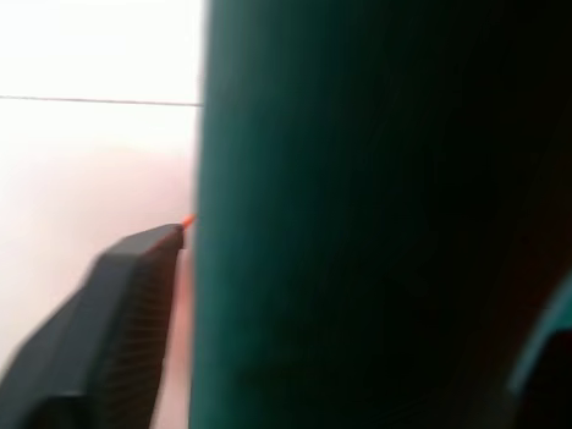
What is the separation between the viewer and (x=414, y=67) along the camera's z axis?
1.69 inches

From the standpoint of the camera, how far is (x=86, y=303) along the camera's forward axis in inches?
2.57

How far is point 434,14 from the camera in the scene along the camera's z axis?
0.041m

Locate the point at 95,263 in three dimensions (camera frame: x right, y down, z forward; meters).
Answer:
(-0.030, 0.008, 0.075)

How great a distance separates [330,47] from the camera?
1.81 inches

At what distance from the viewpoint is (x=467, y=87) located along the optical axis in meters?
0.042

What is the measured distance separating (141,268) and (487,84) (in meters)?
0.051

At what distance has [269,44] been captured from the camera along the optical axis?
0.049 metres

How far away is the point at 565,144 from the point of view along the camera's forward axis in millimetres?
42

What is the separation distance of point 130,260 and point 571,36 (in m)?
0.060

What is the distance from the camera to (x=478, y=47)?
0.040 m

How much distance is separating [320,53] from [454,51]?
1.2 centimetres

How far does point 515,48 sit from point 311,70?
1.8cm

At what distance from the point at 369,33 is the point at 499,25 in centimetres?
1.1

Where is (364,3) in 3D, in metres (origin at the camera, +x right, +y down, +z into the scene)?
(0.007, -0.019, 0.043)

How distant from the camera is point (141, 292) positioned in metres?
0.067

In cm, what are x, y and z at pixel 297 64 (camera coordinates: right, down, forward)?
(0.1, -1.5, 4.8)
